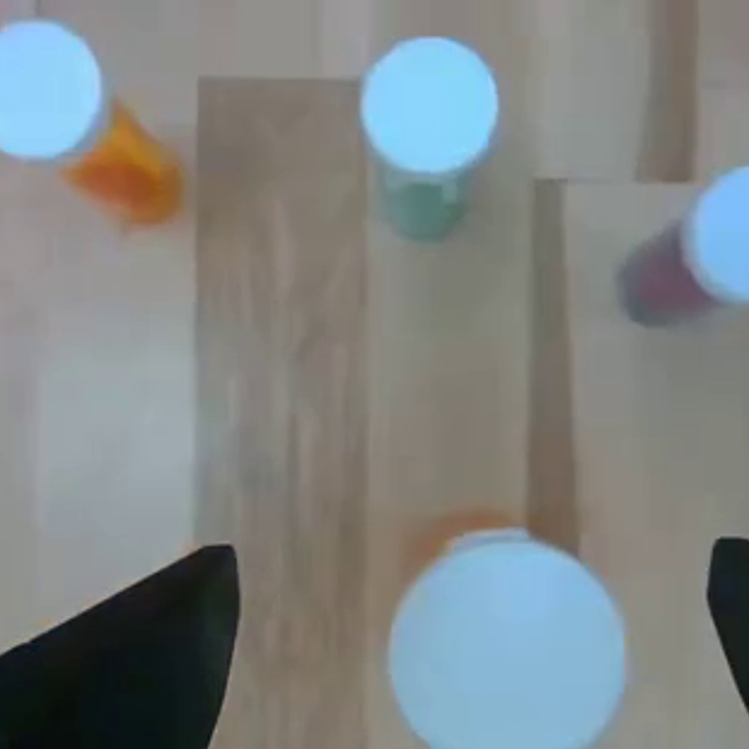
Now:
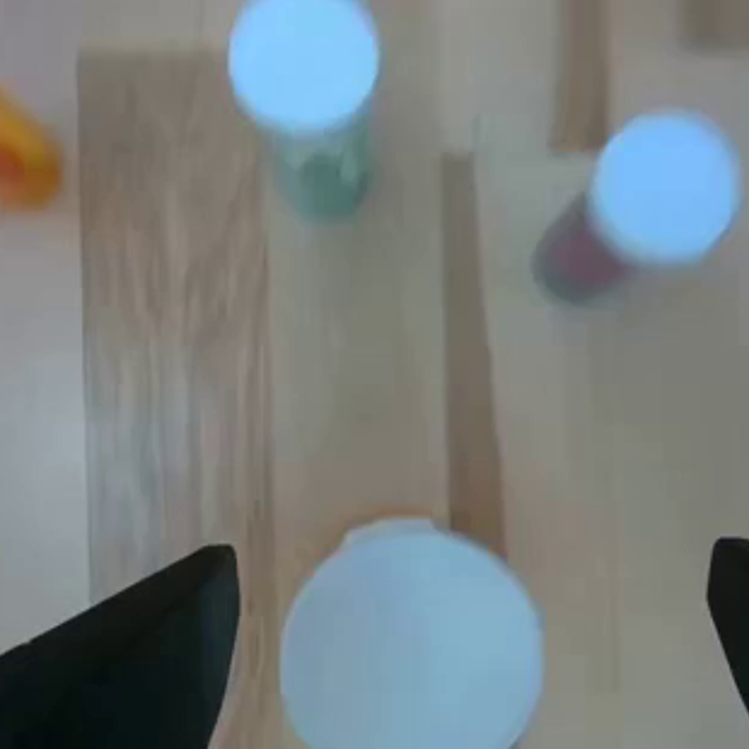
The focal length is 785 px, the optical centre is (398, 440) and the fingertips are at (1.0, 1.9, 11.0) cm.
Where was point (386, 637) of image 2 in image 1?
[488, 633]
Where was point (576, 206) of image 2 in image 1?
[666, 238]
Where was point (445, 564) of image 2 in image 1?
[532, 566]
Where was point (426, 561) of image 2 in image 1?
[516, 563]
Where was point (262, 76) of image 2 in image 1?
[394, 120]
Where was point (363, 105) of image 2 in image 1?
[482, 148]
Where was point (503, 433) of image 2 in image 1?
[582, 444]
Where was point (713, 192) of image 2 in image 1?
out of view
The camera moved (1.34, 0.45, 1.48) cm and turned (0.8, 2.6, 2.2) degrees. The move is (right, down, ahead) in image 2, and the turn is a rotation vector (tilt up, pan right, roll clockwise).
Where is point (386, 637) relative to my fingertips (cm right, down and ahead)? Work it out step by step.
In image 1: (488, 633)
Lens distortion: small
Corrected for the turn = (488, 633) rotated by (-0.8, -2.6, -2.2) degrees = (460, 641)
Shift in x = 460 - 386 = 74 px
Pixels from centre = 460 - 398 = 62 px
Depth = (focal length * move right - pixels from centre * move ahead) / shift = (785 * 1.34 - 62 * 1.48) / 74 = (1051.9 - 91.76) / 74 = 960.14 / 74 = 13.0 cm
Right of the camera = (x - centre x) * depth / focal length = (386 - 398) * 13.0 / 785 = -0.2 cm
Down from the camera = (y - centre y) * depth / focal length = (637 - 440) * 13.0 / 785 = 3.3 cm
Offset = (right, down, depth) - fingertips = (-0.2, 3.3, 13.0) - (1.0, 1.9, 11.0) = (-1.2, 1.4, 2.0) cm
Would closing now pinch that exact spot? no
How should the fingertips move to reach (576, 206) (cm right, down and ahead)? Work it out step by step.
In image 1: (666, 238)
Lens distortion: small
Corrected for the turn = (666, 238) rotated by (-0.8, -2.6, -2.2) degrees = (618, 243)
Shift in x = 618 - 576 = 42 px
Pixels from centre = 618 - 398 = 220 px
Depth = (focal length * move right - pixels from centre * move ahead) / shift = (785 * 1.34 - 220 * 1.48) / 42 = (1051.9 - 325.6) / 42 = 726.3 / 42 = 17.3 cm
Right of the camera = (x - centre x) * depth / focal length = (576 - 398) * 17.3 / 785 = 3.9 cm
Down from the camera = (y - centre y) * depth / focal length = (206 - 440) * 17.3 / 785 = -5.2 cm
Offset = (right, down, depth) - fingertips = (3.9, -5.2, 17.3) - (1.0, 1.9, 11.0) = (2.9, -7.1, 6.3) cm
Would closing now pinch that exact spot? no
